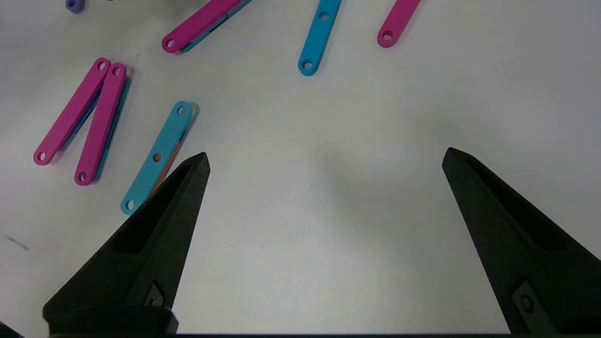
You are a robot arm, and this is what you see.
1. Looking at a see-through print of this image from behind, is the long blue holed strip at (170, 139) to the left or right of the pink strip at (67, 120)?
Left
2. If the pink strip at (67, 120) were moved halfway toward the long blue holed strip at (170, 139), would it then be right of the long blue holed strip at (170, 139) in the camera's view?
No
